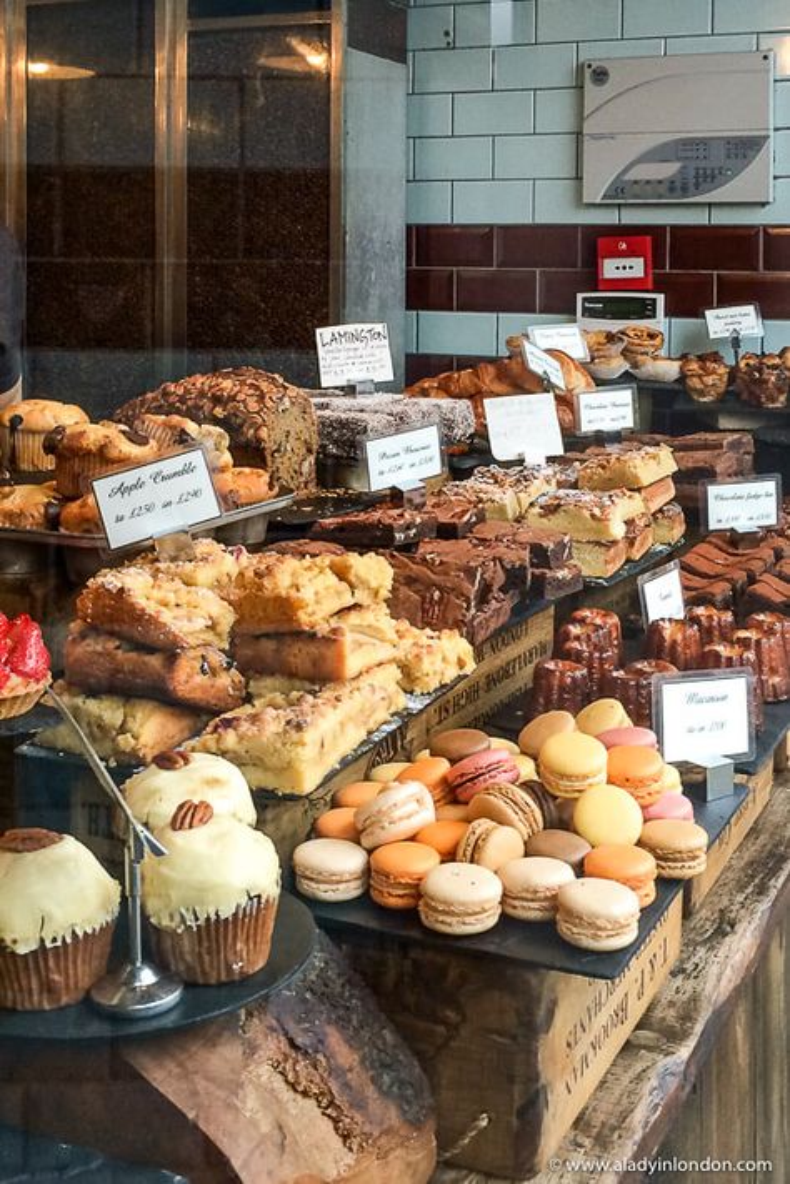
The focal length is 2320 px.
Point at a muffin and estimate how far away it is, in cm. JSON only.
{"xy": [212, 896], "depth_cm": 119.4}
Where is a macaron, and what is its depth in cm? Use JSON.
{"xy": [460, 900], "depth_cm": 133.0}
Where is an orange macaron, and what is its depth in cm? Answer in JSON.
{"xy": [625, 870], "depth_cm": 140.1}
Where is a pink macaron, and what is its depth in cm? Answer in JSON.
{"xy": [482, 773], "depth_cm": 148.8}
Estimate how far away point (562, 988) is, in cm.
133.4
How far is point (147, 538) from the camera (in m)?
1.49
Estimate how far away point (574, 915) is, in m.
1.34
